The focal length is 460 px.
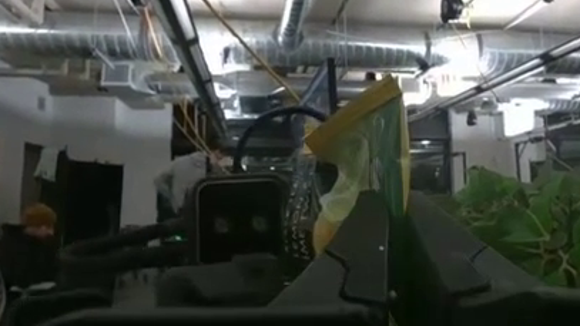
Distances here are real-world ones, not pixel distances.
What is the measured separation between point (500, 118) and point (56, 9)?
4503 millimetres

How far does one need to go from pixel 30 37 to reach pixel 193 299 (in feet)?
14.706

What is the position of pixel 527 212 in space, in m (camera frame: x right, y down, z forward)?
(0.205, 0.043, 0.380)

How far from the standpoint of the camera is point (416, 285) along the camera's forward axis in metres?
0.078

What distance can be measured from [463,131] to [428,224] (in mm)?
5310

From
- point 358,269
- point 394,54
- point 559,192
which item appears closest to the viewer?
point 358,269

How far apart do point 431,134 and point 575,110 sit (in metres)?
1.646

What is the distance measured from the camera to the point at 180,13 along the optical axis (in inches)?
112.61

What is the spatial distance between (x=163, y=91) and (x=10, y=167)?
5.074 ft

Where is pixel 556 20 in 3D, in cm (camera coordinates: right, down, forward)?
(245.6, -130.9, 391.4)

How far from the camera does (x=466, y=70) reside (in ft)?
13.911

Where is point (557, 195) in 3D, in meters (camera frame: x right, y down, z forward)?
(0.235, 0.029, 0.382)

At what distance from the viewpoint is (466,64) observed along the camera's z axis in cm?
418.2

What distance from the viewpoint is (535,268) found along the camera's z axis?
36.8 cm

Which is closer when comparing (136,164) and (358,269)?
(358,269)

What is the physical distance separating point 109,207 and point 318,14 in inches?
114.49

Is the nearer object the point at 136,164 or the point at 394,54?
the point at 394,54

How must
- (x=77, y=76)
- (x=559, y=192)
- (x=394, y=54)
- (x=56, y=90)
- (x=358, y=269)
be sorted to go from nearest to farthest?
(x=358, y=269) → (x=559, y=192) → (x=394, y=54) → (x=77, y=76) → (x=56, y=90)

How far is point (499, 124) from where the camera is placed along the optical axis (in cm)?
496.5

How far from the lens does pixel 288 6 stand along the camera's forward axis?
3.408 metres

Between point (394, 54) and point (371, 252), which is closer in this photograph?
point (371, 252)

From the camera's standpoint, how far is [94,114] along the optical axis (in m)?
5.199

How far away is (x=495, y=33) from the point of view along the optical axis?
405.2 cm
